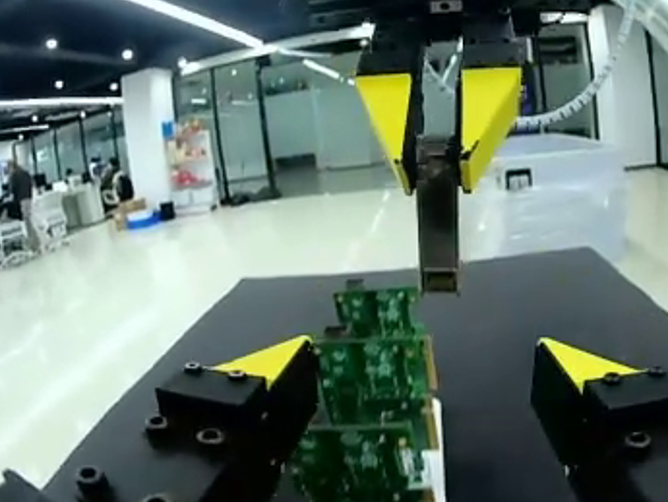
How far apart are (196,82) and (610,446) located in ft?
22.123

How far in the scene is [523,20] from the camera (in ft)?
0.484

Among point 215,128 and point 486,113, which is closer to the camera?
point 486,113

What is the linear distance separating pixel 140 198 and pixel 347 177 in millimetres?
3299

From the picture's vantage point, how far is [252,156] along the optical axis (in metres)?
5.859

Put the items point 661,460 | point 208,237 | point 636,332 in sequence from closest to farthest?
1. point 661,460
2. point 636,332
3. point 208,237

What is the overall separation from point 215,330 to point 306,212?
4592 millimetres

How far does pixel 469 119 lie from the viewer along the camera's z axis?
11.8 centimetres

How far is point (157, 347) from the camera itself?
2278 mm

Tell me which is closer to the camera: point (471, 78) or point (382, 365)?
point (471, 78)

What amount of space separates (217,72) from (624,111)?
5911mm

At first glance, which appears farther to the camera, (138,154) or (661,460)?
(138,154)

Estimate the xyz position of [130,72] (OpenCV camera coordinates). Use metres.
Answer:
(-3.467, -2.630, 5.583)

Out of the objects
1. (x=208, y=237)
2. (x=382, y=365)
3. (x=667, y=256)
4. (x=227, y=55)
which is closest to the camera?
(x=382, y=365)

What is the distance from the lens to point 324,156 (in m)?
5.648

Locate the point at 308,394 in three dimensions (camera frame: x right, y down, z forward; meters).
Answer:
(-0.009, 0.041, 0.112)

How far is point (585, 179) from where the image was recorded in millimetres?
2056

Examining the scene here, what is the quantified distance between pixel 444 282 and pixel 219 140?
628.3 cm

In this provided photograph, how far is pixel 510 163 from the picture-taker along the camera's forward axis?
6.974 ft

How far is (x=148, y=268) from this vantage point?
3.843m

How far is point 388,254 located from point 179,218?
13.571 feet

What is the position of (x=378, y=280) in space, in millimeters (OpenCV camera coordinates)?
(79, 52, 733)

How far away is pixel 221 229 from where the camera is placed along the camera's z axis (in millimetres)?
4997
